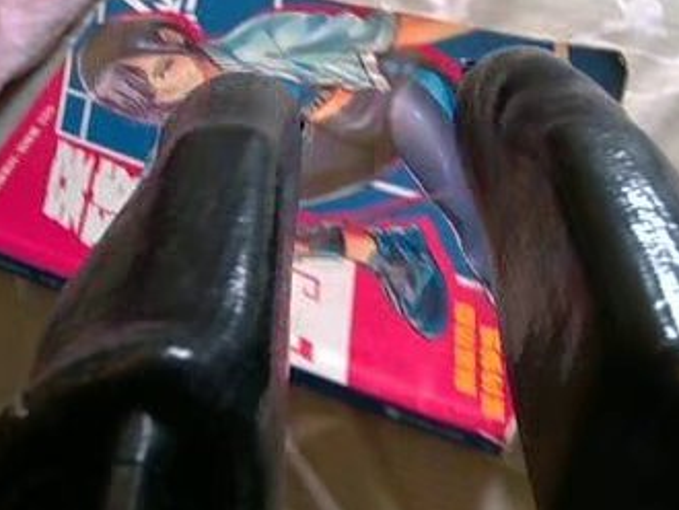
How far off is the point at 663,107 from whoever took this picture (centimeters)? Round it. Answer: 31 cm
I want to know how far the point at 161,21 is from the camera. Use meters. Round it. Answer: 0.34 m
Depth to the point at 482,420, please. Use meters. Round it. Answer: 0.24 m
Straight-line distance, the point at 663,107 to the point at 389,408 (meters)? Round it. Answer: 0.16 m
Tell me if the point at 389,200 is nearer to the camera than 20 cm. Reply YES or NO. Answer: NO
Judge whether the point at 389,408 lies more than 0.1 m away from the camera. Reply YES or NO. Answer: YES
